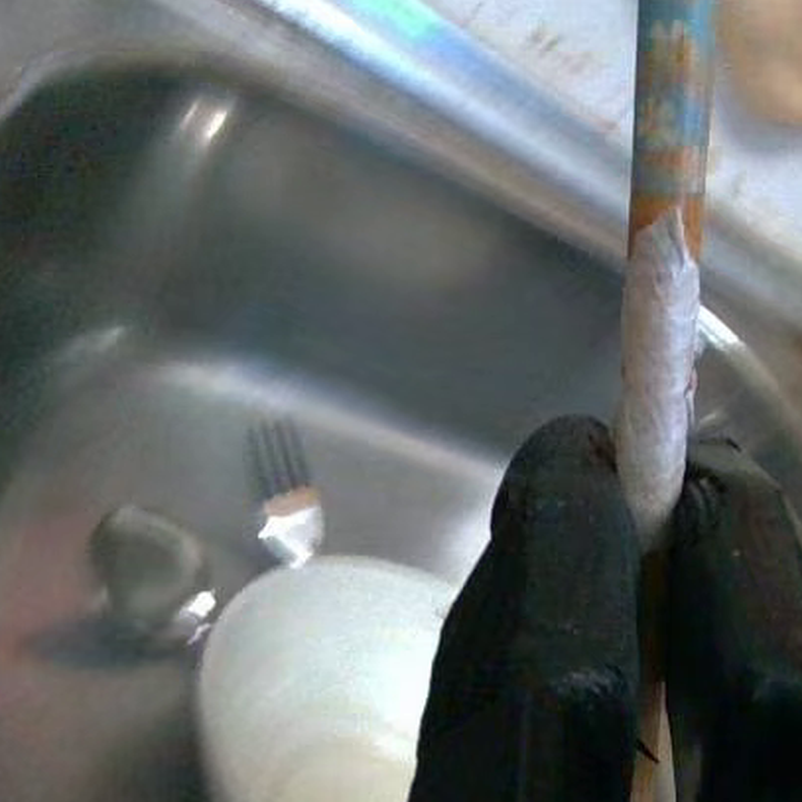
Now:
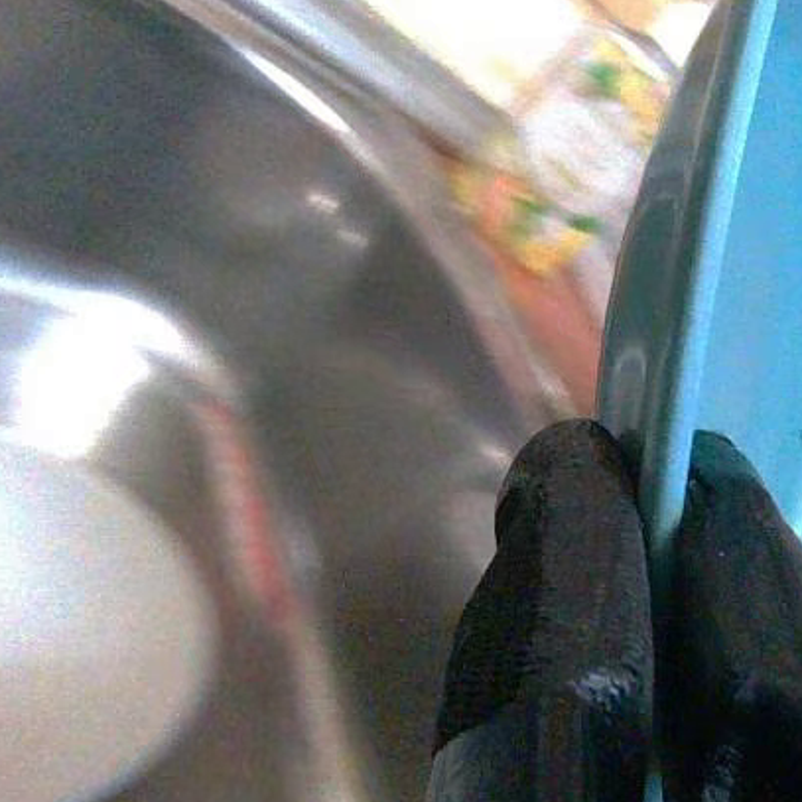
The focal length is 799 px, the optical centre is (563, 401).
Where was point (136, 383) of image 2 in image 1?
hidden
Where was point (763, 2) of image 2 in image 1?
out of view
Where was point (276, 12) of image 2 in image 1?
hidden
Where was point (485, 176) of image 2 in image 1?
out of view
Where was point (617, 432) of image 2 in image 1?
on the gripper
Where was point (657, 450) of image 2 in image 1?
moved
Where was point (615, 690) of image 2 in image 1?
on the gripper
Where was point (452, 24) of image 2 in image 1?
out of view
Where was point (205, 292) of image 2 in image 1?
hidden
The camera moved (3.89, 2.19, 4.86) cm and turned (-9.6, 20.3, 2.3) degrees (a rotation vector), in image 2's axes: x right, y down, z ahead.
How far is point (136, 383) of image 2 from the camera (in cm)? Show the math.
Same point in image 1: hidden, so can't triangulate
Depth ≈ 36.6 cm
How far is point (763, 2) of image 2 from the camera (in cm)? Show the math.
Same point in image 1: out of view, so can't triangulate
Depth ≈ 7.8 cm
